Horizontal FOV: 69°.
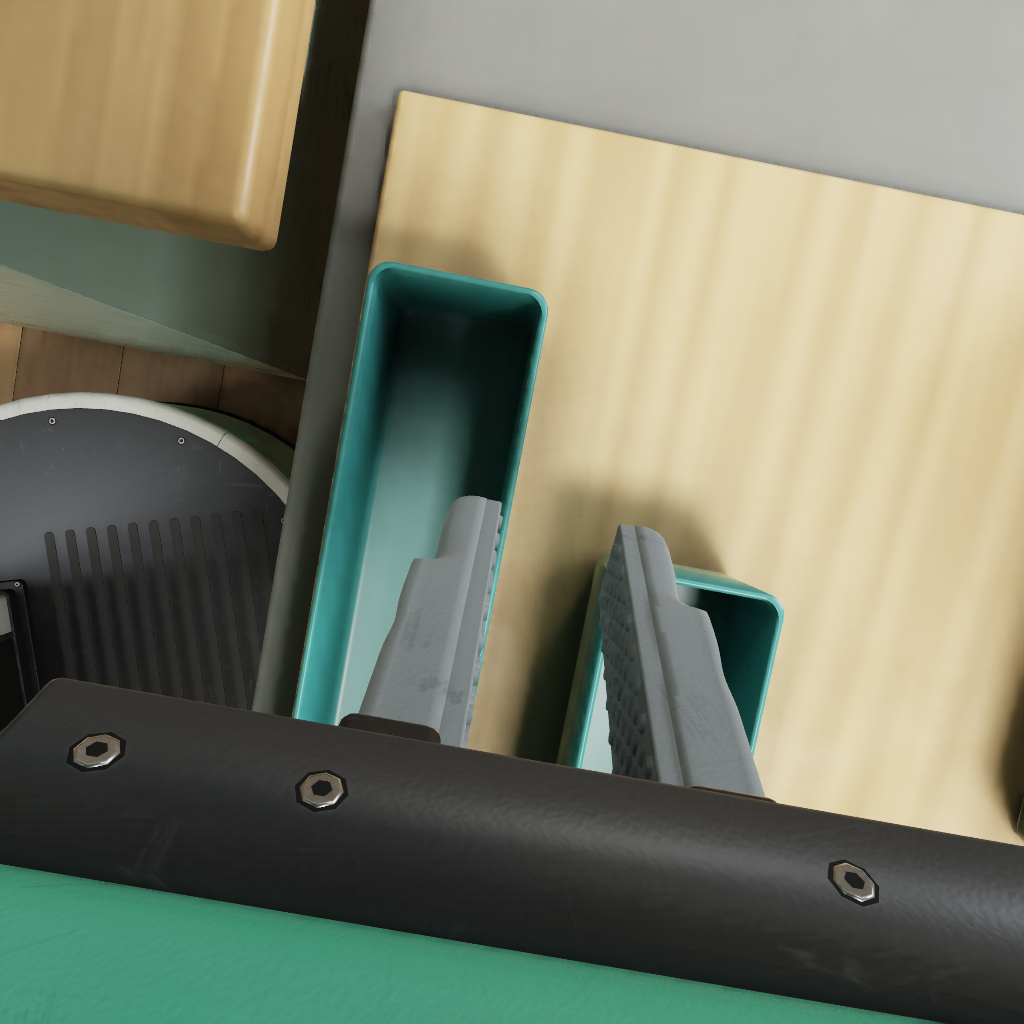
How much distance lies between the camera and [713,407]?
24.7 cm

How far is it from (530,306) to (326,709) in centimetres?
14.3

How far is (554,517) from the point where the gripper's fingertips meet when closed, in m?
0.085

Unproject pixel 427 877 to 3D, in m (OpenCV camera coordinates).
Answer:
(-0.007, 0.031, 0.063)

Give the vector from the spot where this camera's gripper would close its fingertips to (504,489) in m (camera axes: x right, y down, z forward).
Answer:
(-0.011, -0.015, 0.064)

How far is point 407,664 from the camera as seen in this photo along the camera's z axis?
0.347ft

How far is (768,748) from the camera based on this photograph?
0.256 m

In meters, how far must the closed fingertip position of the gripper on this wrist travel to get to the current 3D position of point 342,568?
0.087

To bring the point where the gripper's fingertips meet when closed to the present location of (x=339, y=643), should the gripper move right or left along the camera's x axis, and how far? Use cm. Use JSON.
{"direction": "left", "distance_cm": 6.5}

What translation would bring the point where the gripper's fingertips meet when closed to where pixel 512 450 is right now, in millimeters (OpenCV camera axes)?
(-9, -27, 57)

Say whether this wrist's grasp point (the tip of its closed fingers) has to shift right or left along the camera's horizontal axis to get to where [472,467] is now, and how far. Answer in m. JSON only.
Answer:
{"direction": "left", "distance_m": 0.022}

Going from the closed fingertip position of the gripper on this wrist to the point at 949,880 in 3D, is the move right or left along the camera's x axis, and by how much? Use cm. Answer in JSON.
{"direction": "right", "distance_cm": 3.4}

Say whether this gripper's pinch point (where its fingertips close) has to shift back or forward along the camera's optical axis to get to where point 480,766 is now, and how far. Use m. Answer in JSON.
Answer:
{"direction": "back", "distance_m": 0.090}

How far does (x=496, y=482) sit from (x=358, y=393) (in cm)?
5.9

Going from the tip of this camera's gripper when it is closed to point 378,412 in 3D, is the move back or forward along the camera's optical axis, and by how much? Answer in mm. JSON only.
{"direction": "forward", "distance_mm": 72}

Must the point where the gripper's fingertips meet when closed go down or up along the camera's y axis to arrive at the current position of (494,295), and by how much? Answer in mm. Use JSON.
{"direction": "up", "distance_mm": 68}

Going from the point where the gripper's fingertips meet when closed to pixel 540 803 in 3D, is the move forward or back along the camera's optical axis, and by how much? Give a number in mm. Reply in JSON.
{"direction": "back", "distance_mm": 92}

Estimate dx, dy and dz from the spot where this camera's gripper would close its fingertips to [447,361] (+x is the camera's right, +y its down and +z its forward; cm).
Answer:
(-3.0, -5.7, 7.8)

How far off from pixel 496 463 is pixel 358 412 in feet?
0.175

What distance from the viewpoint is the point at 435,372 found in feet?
0.795
